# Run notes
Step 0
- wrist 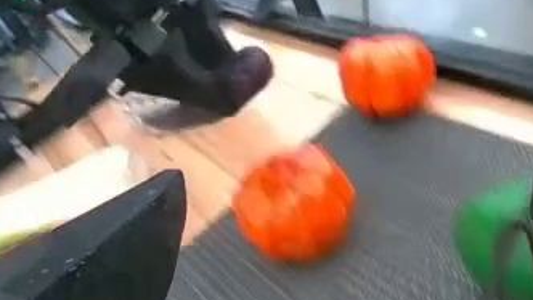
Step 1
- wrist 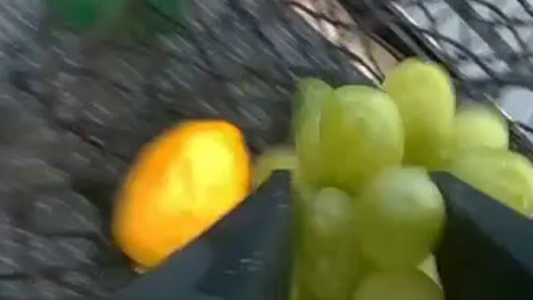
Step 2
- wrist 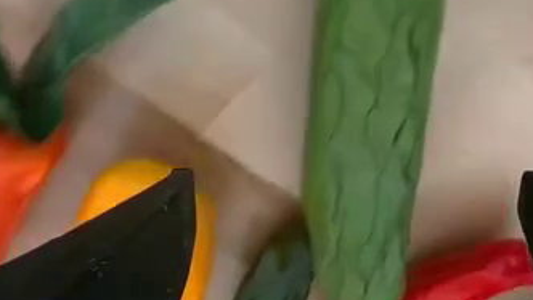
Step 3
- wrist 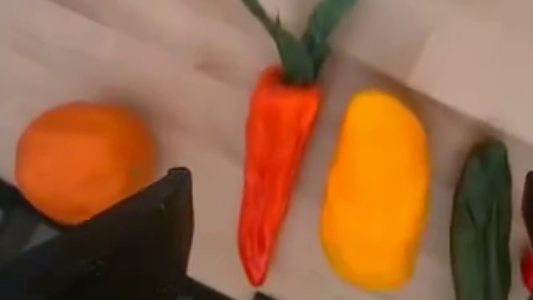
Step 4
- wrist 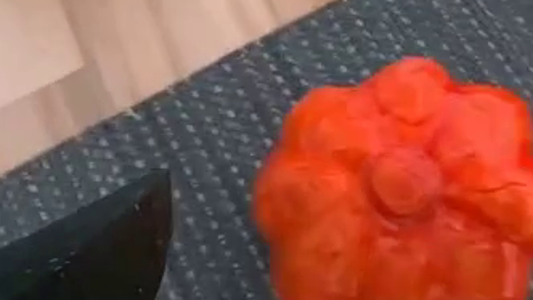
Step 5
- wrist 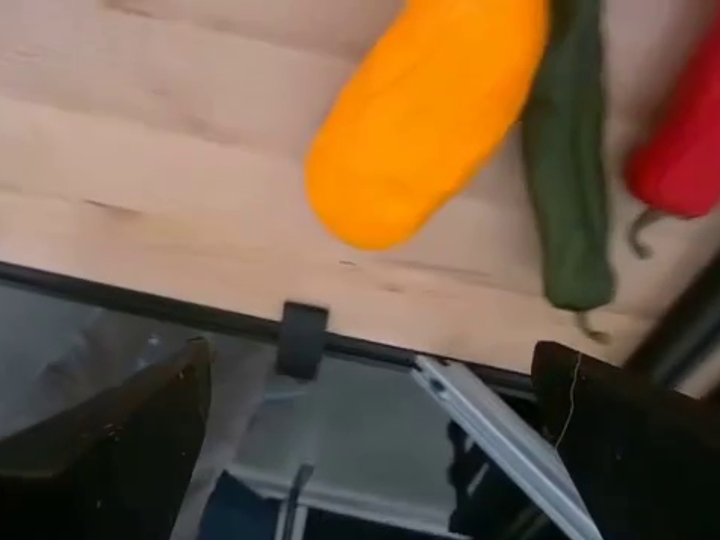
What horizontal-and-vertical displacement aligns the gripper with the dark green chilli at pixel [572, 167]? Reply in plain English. Move 7.5 cm right and 3.1 cm up to align with the dark green chilli at pixel [572, 167].
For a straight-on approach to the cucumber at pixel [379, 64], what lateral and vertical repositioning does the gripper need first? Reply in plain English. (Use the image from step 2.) Jog 0.5 cm right and 1.8 cm up.
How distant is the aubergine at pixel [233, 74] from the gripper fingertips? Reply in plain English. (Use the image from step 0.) I'd put it at 25.9 cm.
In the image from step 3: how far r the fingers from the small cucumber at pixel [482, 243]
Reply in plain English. Approximately 18.9 cm.
